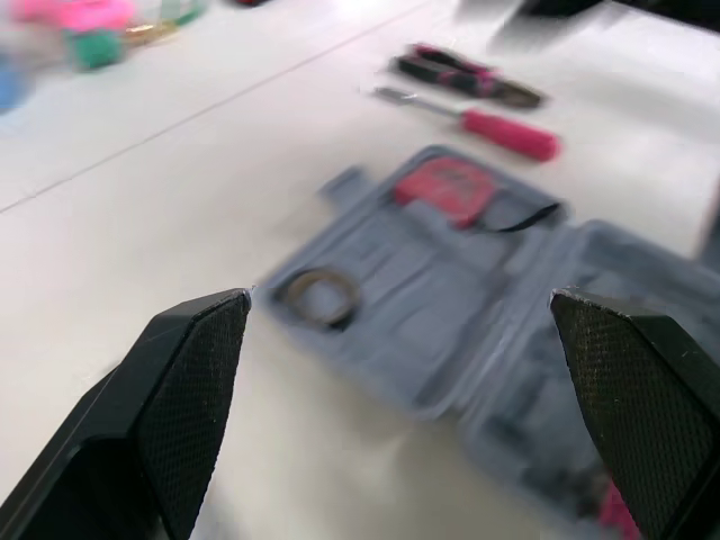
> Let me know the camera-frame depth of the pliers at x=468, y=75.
Estimated at 43.6 cm.
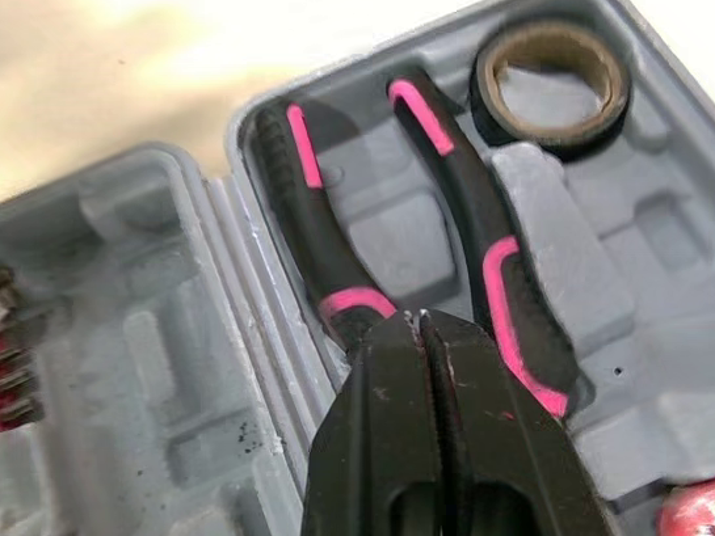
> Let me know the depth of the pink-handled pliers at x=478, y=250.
Estimated at 12.4 cm.
